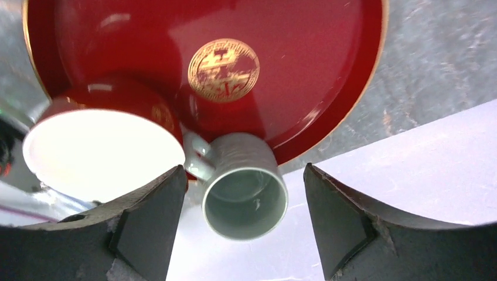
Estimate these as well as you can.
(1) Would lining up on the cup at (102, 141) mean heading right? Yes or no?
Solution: No.
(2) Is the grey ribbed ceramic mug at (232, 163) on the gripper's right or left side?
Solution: Left.
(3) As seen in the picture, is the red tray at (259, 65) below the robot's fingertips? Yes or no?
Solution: No.
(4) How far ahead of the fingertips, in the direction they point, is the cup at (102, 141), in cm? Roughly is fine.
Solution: 3 centimetres.
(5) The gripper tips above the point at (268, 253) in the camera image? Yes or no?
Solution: Yes.
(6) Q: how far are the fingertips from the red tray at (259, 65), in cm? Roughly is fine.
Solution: 14 centimetres.
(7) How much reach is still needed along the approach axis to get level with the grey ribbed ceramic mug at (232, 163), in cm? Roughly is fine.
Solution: 6 centimetres.
